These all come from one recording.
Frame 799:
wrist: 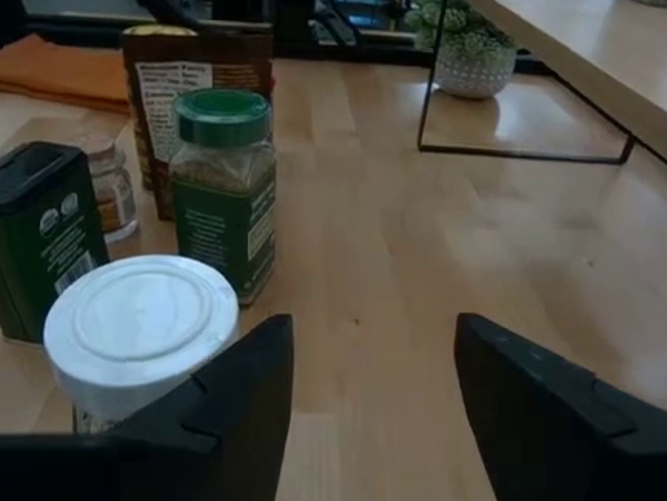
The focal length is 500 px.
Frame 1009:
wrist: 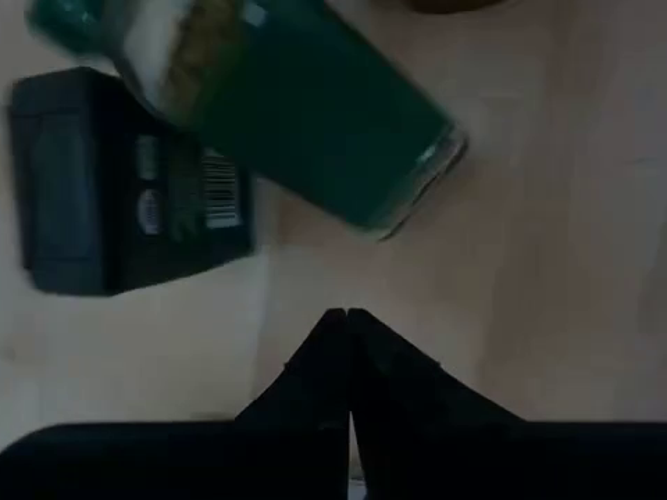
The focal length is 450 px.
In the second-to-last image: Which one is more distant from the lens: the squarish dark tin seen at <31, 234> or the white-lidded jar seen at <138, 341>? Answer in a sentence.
That's the squarish dark tin.
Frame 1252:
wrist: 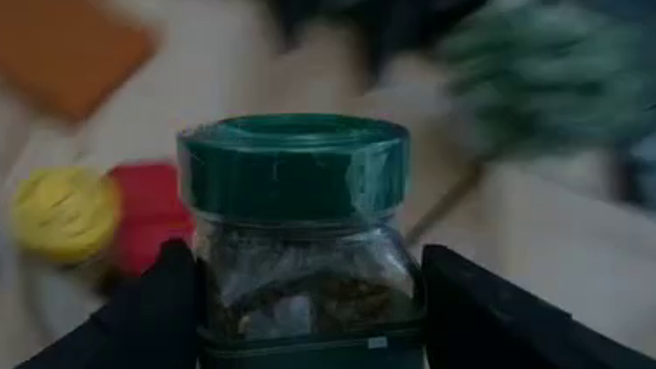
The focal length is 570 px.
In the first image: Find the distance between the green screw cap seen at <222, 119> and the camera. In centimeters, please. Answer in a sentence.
The green screw cap seen at <222, 119> sits about 22.3 cm away.
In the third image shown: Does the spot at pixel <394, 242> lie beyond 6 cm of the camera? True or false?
true
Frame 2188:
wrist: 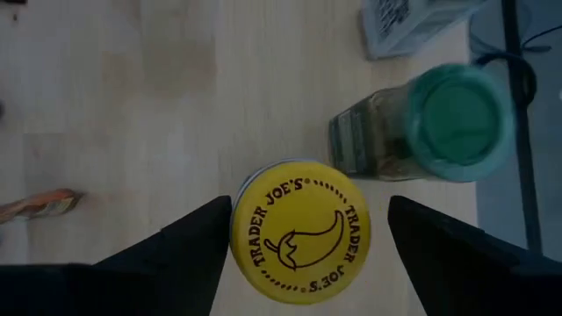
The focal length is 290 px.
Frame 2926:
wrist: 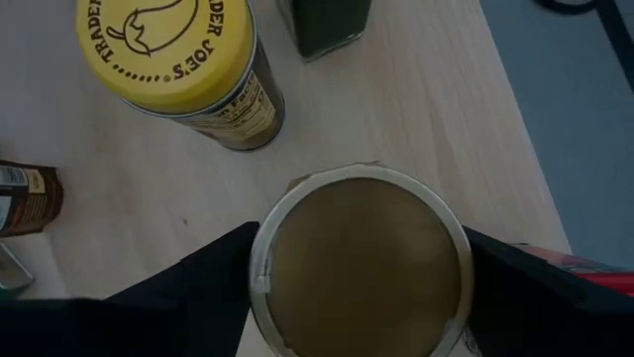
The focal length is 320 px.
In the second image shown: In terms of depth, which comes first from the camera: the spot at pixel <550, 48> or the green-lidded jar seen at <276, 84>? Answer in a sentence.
It looks like the green-lidded jar seen at <276, 84> is nearer.
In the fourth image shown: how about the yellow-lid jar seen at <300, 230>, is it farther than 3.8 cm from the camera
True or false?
true
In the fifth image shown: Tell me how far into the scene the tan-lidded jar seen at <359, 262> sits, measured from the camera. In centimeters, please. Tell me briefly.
Roughly 8.0 cm.
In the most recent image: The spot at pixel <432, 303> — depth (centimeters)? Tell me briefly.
Estimated at 8.0 cm.
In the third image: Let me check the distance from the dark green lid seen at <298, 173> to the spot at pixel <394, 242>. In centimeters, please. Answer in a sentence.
I'd say 2.5 cm.
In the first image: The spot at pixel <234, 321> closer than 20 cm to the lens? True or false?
true
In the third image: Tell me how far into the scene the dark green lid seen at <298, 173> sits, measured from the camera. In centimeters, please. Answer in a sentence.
Its depth is about 8.8 cm.
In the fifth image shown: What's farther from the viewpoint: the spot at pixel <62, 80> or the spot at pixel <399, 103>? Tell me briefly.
the spot at pixel <62, 80>
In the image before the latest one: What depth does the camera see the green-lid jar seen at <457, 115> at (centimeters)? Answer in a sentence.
It's 10.8 cm away.
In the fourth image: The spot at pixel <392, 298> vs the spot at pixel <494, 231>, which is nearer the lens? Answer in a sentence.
It looks like the spot at pixel <392, 298> is nearer.
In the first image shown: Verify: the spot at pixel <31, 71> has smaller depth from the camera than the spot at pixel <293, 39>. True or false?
true
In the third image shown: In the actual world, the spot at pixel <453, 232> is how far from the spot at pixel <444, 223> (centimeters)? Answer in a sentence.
It's about 1.0 cm.
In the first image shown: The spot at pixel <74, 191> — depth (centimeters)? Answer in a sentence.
The depth is 23.6 cm.
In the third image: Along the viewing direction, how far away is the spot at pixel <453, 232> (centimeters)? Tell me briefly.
About 48.3 cm from the camera.
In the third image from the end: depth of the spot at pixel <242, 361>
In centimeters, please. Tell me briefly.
About 9.3 cm.
